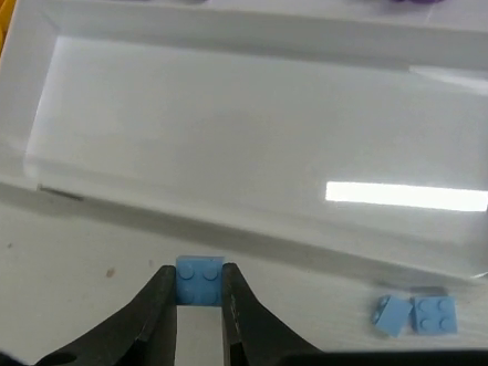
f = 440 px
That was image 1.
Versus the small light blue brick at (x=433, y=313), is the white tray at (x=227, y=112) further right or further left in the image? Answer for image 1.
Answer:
left
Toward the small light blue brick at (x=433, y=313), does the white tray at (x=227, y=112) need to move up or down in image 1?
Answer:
down
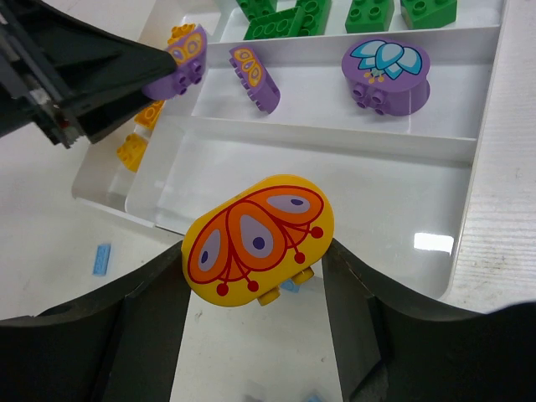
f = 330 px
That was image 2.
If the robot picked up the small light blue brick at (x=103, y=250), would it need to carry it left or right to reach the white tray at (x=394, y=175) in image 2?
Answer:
right
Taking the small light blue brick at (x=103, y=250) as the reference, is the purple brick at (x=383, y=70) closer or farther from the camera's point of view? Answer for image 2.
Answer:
closer
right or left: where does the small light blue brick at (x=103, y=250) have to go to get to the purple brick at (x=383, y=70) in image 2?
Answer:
right
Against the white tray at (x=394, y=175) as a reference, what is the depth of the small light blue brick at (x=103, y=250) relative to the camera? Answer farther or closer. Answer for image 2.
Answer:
farther
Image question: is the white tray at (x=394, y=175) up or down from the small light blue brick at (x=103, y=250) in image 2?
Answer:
up
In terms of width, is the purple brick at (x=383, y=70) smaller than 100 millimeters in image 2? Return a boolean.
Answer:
true
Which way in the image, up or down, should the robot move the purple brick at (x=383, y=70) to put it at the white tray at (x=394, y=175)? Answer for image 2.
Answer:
down
